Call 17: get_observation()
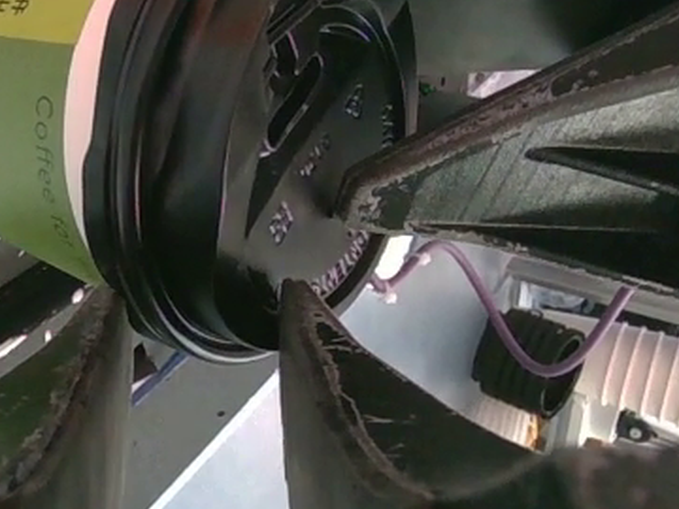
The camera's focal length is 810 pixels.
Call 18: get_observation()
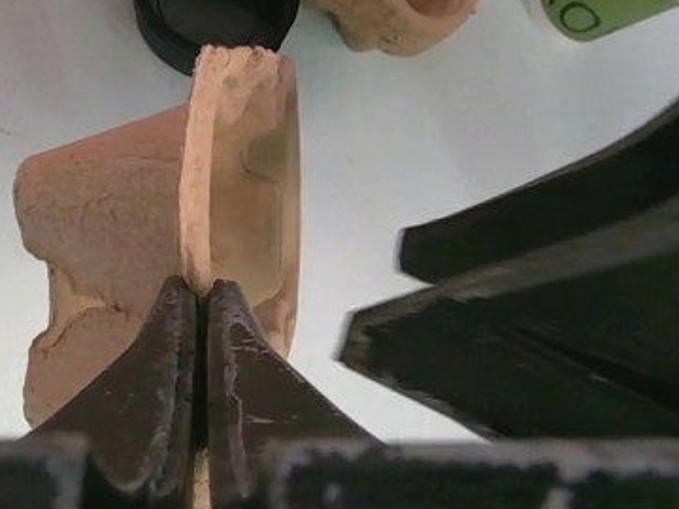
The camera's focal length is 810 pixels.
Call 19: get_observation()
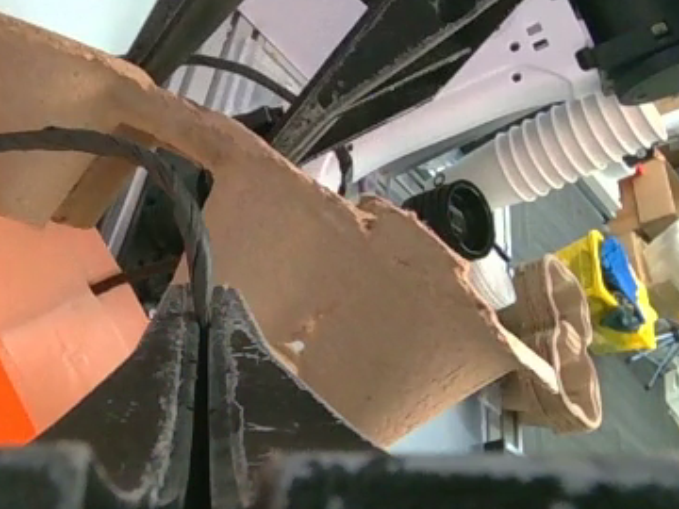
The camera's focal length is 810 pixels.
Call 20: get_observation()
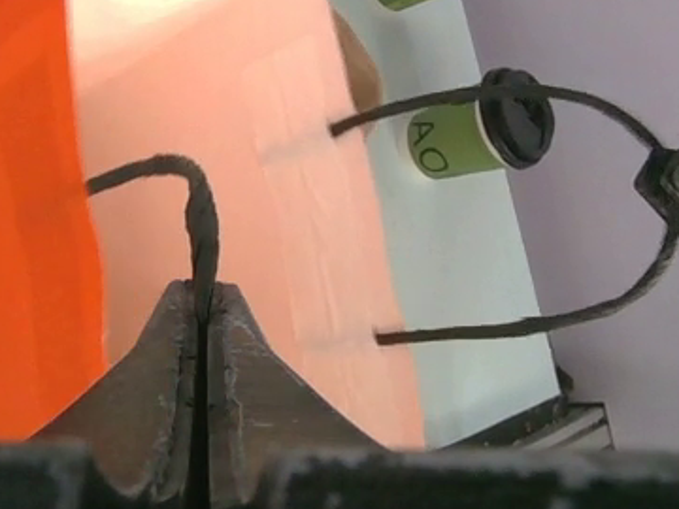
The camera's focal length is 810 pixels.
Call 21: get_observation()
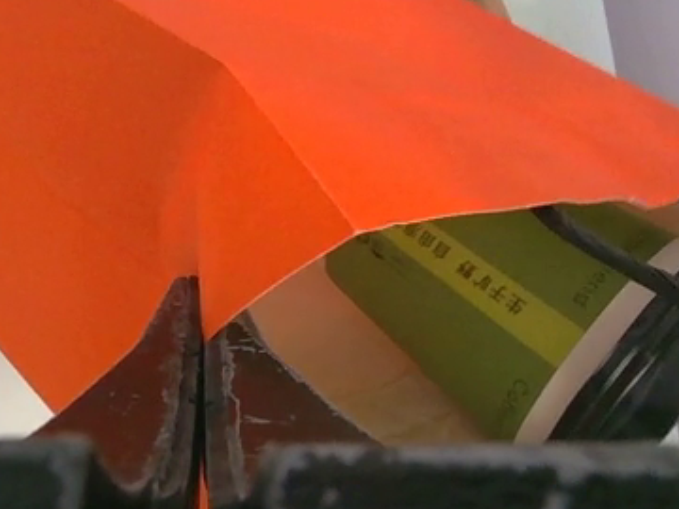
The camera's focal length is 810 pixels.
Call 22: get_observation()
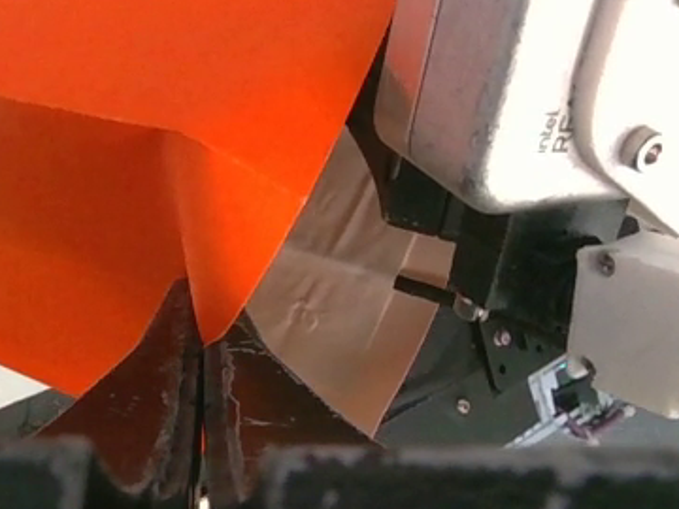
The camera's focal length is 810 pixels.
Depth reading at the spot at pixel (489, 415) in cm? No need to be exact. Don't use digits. Fifty-six centimetres
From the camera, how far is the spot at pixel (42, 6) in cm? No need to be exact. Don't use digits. Twelve centimetres
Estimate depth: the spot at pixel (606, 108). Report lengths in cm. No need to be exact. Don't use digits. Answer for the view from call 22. Ten centimetres
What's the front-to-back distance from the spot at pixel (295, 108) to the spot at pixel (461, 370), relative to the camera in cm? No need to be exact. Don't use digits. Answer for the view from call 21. Twelve centimetres
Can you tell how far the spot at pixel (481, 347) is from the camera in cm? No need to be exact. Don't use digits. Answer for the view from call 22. Fifty-six centimetres
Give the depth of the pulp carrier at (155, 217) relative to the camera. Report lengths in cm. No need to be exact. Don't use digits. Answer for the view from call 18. Fifteen centimetres
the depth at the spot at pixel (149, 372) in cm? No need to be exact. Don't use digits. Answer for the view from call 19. Ten centimetres
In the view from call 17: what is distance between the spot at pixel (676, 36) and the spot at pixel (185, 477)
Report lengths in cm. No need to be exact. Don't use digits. Thirty centimetres
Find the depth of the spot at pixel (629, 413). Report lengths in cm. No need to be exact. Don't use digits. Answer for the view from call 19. Three hundred fifty-seven centimetres
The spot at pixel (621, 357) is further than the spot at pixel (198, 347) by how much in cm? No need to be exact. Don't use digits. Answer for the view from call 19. Three hundred sixty-five centimetres
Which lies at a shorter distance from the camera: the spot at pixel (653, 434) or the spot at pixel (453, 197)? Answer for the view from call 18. The spot at pixel (653, 434)
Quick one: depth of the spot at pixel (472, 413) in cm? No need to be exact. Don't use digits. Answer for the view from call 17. Eighty-four centimetres
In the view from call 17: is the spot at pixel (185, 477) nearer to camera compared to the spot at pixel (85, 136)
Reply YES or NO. NO
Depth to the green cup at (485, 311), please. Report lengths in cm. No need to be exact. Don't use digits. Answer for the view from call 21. Twenty-four centimetres
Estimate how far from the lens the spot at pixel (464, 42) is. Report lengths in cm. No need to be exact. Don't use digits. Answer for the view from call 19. Twenty centimetres
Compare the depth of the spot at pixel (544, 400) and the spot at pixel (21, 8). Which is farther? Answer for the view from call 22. The spot at pixel (544, 400)
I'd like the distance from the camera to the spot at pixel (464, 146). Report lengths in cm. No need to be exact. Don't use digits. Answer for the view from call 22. Ten centimetres
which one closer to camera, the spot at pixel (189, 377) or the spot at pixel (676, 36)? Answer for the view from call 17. The spot at pixel (676, 36)
